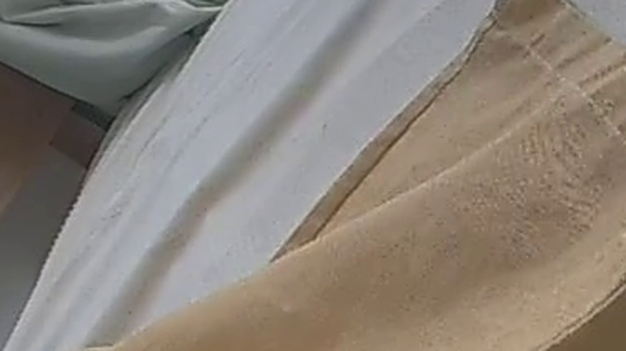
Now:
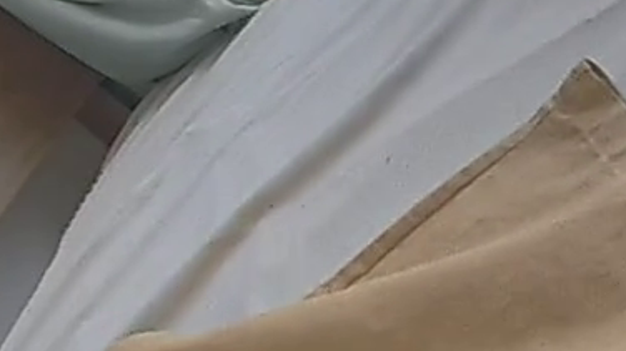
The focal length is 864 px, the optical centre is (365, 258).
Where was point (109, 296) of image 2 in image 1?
[72, 321]
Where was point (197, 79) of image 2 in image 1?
[166, 88]
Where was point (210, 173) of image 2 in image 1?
[169, 178]
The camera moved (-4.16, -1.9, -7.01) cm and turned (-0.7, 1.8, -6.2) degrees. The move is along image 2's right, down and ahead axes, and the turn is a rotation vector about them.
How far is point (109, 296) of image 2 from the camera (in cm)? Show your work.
Match in image 1: (72, 321)
Lens distortion: too large to triangulate
Estimated depth: about 82.5 cm
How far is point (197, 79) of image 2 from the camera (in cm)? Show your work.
Match in image 1: (166, 88)
Lens distortion: small
Without the rotation = (166, 88) rotated by (0.7, -1.8, 6.2) degrees = (157, 54)
Shift in x = 157 - 197 = -40 px
Pixels from centre = 157 - 365 = -208 px
Depth = (focal length * move right - pixels from centre * move ahead) / shift = (864 * (-4.16) - (-208) * (-7.01)) / (-40) = (-3594.24 - 1458.08) / (-40) = -5052.32 / (-40) = 126.3 cm
